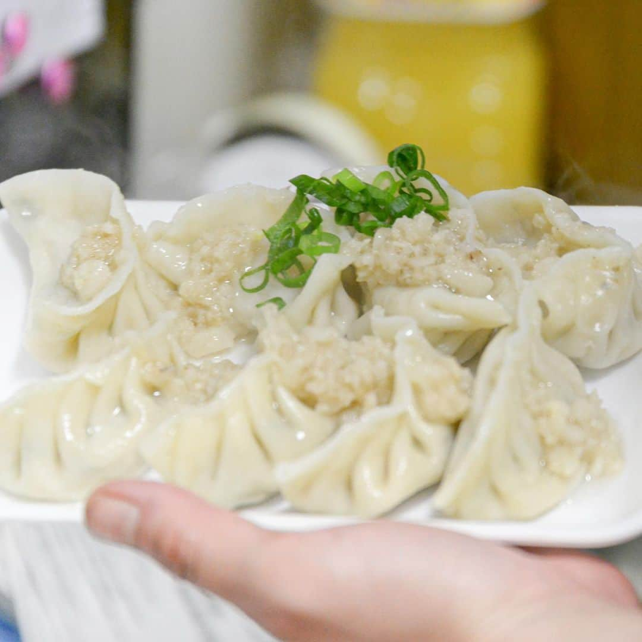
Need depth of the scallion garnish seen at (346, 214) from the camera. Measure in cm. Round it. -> 40 centimeters
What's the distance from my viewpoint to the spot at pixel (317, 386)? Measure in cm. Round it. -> 36 centimeters
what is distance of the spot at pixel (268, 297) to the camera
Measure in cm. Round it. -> 40 centimeters
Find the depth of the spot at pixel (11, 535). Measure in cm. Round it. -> 44 centimeters
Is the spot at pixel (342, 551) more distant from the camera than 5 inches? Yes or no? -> yes
